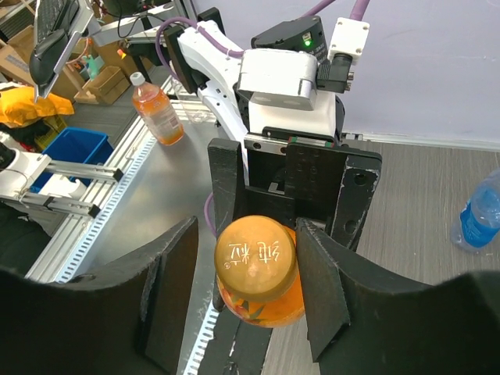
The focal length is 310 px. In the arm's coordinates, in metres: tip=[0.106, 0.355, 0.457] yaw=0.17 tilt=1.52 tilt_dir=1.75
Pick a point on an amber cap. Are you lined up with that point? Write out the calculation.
Amber cap: at (255, 259)
Spot straight below the gripper: (245, 224)
Gap right in the picture ≈ 0.006 m
Gap up in the picture ≈ -0.019 m
Picture right, in the arm's axes = (cos(yaw), sin(yaw)) = (cos(0.17), sin(0.17)) = (0.986, 0.169)
Picture up, in the arm's axes = (-sin(yaw), cos(yaw)) = (-0.169, 0.986)
Move = gap right * picture right + gap up * picture up = 0.006 * (0.986, 0.169) + (-0.019) * (-0.169, 0.986) = (0.009, -0.018) m
New position = tip + move = (0.106, 0.355) + (0.009, -0.018) = (0.115, 0.337) m
Length of the move = sqrt(0.009^2 + (-0.018)^2) = 0.02012 m
Lined up (within 0.02 m)? 0.02012 >= 0.02, so no
